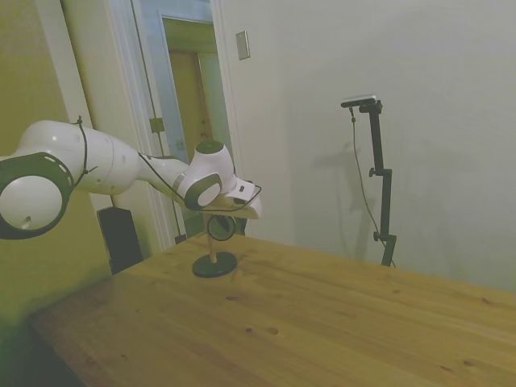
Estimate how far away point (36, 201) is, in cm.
39.1
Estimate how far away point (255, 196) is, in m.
0.88
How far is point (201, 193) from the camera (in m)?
0.74
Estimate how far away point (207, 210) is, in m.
0.95
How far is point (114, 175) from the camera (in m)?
0.54
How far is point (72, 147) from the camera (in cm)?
48.3
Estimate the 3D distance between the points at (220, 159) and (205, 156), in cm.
3.7
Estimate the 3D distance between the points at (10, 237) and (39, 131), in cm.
16.3
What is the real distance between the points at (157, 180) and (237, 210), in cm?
24.1
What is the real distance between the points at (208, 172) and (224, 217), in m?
0.26
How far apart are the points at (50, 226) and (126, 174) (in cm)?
17.0
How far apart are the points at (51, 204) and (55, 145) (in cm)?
10.8
